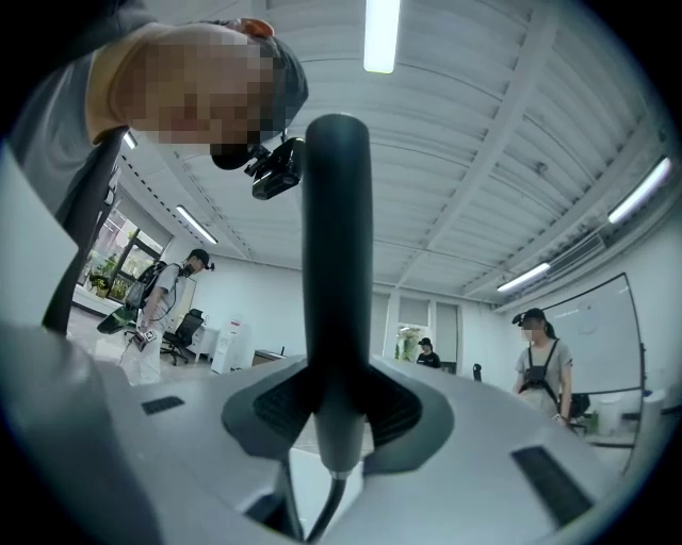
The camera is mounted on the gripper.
**Tell me how far into the scene the spot at (383, 137) sits, measured from the camera. Reply in plain English.**
Roughly 1.2 m.

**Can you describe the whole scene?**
A wide fisheye lens looks out over a grey device with a dark cylinder standing up in the middle. Behind it is a white-walled room with strip lights on the ceiling, windows, an office chair and a whiteboard. One person leans in close at the upper left, and others wearing caps are farther back.

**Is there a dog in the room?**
No, there is no dog in view.

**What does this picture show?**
It is a fisheye view of a bright indoor room with several people in caps and a dark upright cylindrical part in the foreground.

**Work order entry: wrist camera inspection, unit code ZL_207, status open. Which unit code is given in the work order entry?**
ZL_207

